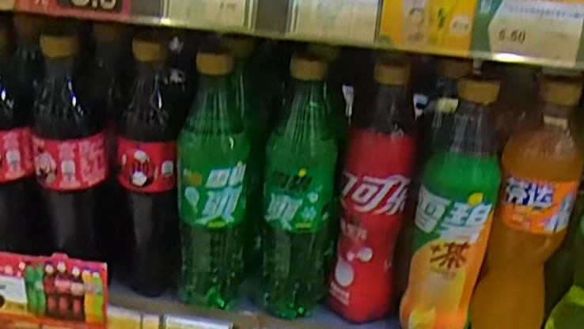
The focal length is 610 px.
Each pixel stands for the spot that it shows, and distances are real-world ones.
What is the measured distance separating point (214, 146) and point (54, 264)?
193mm

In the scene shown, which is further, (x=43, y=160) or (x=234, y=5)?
(x=43, y=160)

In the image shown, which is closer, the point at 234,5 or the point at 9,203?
the point at 234,5

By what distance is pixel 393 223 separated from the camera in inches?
20.91

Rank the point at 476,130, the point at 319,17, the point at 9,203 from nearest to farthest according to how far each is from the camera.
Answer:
the point at 319,17 → the point at 476,130 → the point at 9,203

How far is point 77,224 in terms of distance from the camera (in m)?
0.552

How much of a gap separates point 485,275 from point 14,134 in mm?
427

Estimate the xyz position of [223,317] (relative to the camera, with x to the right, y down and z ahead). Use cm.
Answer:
(-6.2, 13.9, 55.4)

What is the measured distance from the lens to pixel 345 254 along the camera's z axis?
0.550 meters

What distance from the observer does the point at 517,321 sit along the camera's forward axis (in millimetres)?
574

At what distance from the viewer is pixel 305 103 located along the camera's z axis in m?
0.520

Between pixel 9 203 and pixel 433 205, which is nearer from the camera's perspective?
pixel 433 205

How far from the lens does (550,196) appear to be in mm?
479

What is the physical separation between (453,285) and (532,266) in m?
0.076

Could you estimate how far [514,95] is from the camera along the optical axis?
21.24 inches

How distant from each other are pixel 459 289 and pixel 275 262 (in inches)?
6.43

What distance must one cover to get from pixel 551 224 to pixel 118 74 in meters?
0.399

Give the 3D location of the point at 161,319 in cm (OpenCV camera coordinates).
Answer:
(-12.0, 14.1, 55.7)

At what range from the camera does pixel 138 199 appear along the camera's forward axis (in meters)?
0.545

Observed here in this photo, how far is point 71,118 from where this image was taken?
0.515m

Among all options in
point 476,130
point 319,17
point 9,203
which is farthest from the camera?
point 9,203

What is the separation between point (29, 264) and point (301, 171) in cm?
26.6

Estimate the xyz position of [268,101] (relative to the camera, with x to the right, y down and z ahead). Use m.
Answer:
(-0.021, -0.058, 0.560)
